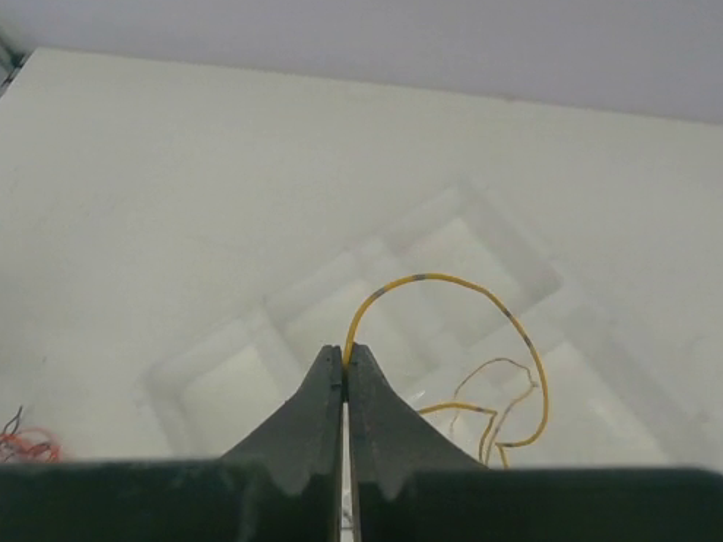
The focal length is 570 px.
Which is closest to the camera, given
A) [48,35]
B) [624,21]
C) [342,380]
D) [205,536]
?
[205,536]

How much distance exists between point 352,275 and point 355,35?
27.9 centimetres

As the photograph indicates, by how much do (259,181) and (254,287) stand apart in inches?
5.33

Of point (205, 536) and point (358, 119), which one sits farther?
point (358, 119)

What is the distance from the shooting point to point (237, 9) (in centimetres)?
66.3

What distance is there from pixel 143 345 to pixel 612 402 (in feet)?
1.484

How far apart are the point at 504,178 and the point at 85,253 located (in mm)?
478

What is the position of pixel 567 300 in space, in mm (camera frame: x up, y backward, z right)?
(-24, -460, 166)

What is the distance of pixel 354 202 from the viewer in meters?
0.624

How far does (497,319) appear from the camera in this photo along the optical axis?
0.533 meters

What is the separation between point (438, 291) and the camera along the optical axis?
55.6 centimetres

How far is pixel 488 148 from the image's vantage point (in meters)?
0.630

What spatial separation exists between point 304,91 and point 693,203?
452 millimetres

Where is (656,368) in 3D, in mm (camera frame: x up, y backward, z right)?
(-73, -424, 220)

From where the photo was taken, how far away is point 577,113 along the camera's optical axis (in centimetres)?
63.5

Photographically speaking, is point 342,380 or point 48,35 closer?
point 342,380

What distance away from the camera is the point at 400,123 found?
666mm

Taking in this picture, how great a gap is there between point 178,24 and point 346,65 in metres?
0.220

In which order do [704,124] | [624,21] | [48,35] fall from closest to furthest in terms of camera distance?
[624,21] → [704,124] → [48,35]

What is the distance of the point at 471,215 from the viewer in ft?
1.867

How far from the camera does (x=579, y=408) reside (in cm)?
48.6

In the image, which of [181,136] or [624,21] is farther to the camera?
[181,136]

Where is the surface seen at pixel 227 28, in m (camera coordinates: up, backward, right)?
(0.293, -0.694, -0.163)
